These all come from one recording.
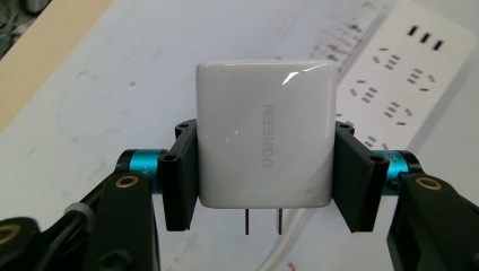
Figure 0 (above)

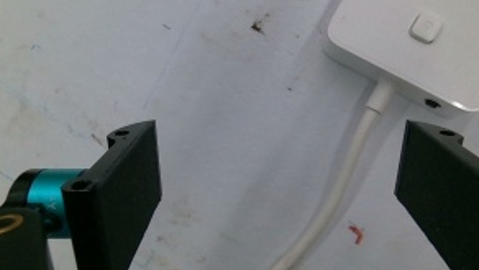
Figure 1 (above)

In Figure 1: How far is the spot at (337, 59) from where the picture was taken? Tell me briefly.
Estimated at 202 mm.

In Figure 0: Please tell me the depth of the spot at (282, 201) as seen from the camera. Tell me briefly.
94 mm.

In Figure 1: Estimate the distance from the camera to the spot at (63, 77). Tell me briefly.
Close to 242 mm.

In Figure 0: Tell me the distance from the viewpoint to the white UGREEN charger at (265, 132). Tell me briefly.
Depth: 90 mm.

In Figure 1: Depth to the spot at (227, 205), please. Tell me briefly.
I'd estimate 219 mm.

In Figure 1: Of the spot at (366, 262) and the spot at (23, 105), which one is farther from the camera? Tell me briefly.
The spot at (23, 105) sits farther back.

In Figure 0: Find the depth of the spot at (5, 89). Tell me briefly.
Around 299 mm.

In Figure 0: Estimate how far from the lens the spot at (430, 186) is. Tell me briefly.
About 69 mm.

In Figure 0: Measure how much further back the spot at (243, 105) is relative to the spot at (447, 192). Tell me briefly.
The gap is 23 mm.

